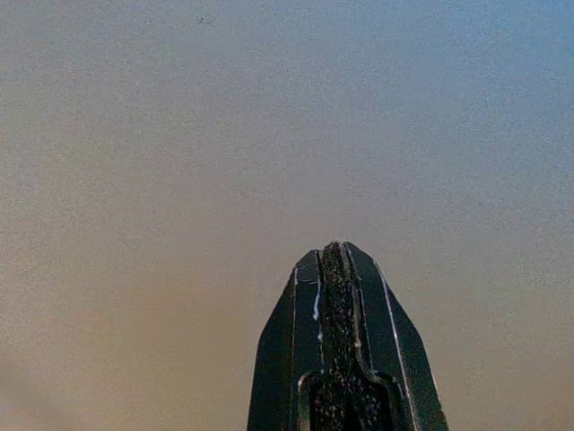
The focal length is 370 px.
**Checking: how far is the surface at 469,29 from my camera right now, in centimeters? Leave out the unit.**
20.5

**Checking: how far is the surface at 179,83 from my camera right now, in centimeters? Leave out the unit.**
23.3

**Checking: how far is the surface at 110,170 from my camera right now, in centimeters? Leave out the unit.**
27.3

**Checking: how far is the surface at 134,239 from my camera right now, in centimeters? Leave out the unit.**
31.1

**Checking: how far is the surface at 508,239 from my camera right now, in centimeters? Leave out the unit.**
29.2

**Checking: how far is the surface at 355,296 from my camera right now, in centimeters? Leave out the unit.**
7.8

